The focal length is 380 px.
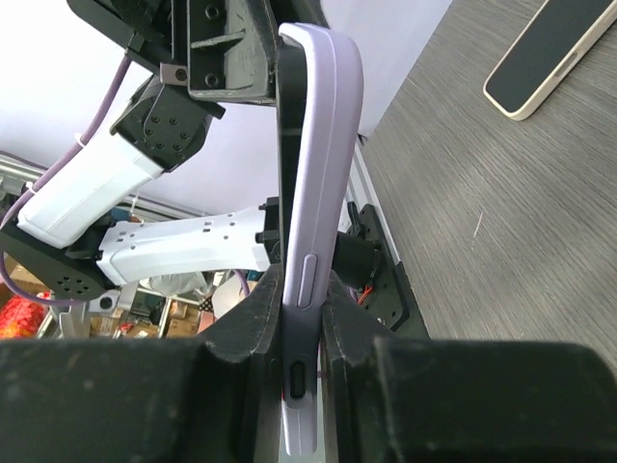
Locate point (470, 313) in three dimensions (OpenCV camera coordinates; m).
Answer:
(0.135, 0.069, 0.316)

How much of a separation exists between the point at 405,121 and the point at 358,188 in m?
0.127

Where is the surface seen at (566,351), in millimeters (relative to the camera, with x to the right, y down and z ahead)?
(23, 11, 34)

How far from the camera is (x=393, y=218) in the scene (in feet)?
1.564

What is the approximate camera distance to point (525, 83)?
317 millimetres

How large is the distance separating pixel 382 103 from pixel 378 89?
0.027 m

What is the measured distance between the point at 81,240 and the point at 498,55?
1.590 feet

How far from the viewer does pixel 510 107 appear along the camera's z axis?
326mm

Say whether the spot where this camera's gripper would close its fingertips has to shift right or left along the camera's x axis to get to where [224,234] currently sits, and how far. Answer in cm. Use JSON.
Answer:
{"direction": "left", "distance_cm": 9.0}

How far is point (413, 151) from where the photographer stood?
480 mm

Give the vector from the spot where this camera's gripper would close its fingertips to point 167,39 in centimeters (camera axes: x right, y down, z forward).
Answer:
(-9.6, -15.0, 10.9)

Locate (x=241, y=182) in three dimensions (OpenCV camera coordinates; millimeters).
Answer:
(-135, -95, 744)

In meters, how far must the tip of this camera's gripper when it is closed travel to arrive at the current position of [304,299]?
0.053

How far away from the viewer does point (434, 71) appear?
49.0cm

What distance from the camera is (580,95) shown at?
280 mm

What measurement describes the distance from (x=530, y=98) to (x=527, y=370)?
34.2cm

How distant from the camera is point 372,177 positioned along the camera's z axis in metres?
0.569

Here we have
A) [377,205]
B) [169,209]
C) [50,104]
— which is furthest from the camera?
[169,209]

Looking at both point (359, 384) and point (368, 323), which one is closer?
point (359, 384)

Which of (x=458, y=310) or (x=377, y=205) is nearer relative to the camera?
(x=458, y=310)

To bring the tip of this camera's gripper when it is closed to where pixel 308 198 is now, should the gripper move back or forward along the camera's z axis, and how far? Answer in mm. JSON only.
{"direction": "back", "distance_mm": 66}

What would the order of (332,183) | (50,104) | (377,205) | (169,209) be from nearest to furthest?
(332,183) → (377,205) → (50,104) → (169,209)

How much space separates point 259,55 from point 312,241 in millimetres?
84

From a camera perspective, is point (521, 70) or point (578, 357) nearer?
point (578, 357)

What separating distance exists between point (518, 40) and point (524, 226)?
0.180 meters

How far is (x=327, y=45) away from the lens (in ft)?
0.244

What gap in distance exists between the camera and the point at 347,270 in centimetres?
43.8
